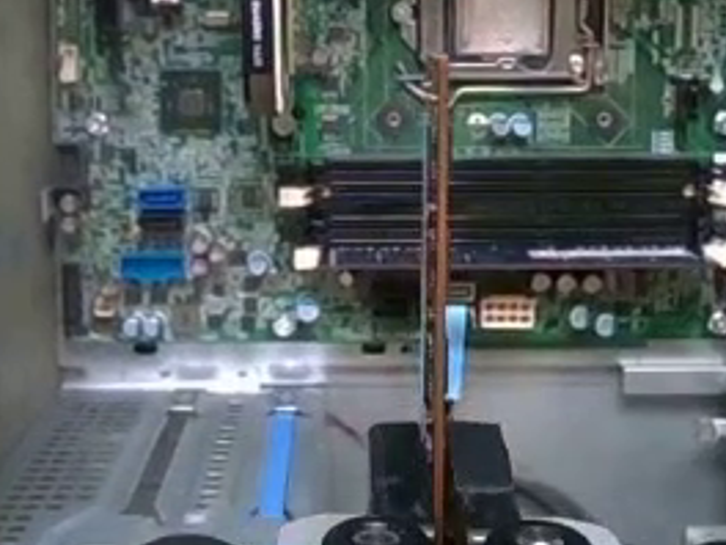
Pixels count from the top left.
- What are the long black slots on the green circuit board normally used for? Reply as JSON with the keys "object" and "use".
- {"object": "long black slots", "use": "holding computer memory modules"}
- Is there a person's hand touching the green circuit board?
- No, no hand is touching the green circuit board.
- If I'm looking through this camera, how far away is the point at (584, 229)?
- 387 millimeters
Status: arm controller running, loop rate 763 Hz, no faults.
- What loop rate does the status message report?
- The status message reports a loop rate of 763 Hz.
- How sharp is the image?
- Slightly blurry, low resolution.
- Which is closer: the point at (699, 474), the CPU socket at pixel (504, 12)?
- The CPU socket at pixel (504, 12)
